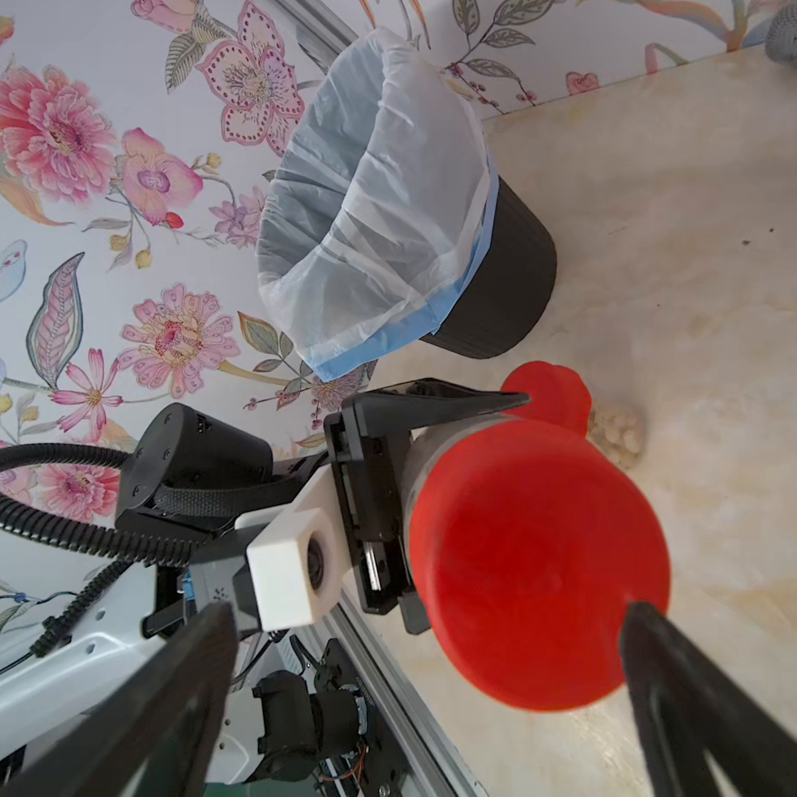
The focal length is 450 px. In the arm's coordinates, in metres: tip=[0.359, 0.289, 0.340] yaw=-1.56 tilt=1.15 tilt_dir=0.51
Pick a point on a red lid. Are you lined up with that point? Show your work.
Red lid: at (536, 535)
Going straight down, the gripper lands at: (493, 635)
Offset right in the picture ~ 0.012 m
Offset up in the picture ~ 0.021 m
Picture right, in the arm's axes = (cos(yaw), sin(yaw)) = (cos(-1.56), sin(-1.56)) = (0.011, -1.000)
Picture up, in the arm's axes = (-sin(yaw), cos(yaw)) = (1.000, 0.011)
Move = offset right * picture right + offset up * picture up = 0.012 * (0.011, -1.000) + 0.021 * (1.000, 0.011) = (0.021, -0.012) m
Goal = tip + move = (0.359, 0.289) + (0.021, -0.012) = (0.380, 0.277) m
Distance to move = sqrt(0.021**2 + (-0.012)**2) = 0.024 m
Lined up (within 0.02 m)? 0.024 >= 0.02, so no
